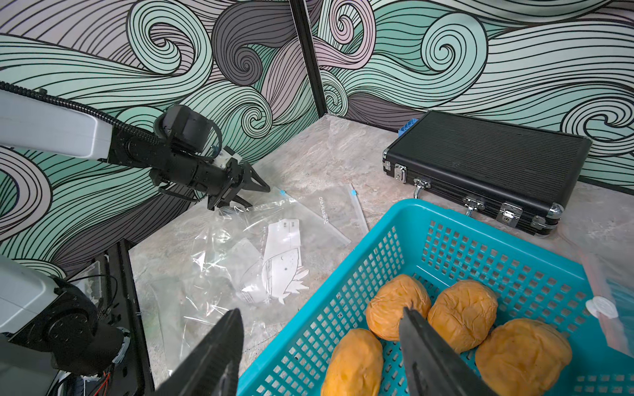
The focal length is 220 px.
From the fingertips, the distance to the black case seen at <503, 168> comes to 17.3 inches.
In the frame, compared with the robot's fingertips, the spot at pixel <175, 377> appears lower.
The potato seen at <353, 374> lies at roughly 9.4 inches from the camera.
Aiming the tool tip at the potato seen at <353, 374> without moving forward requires 1.2 inches to the right and 7.1 inches down.
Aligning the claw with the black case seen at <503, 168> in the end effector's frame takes 12.2 inches to the right and 1.8 inches down.
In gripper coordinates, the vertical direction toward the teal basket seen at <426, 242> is down.
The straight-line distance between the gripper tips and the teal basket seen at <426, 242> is 11.4 inches.
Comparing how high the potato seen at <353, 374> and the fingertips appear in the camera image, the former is lower.
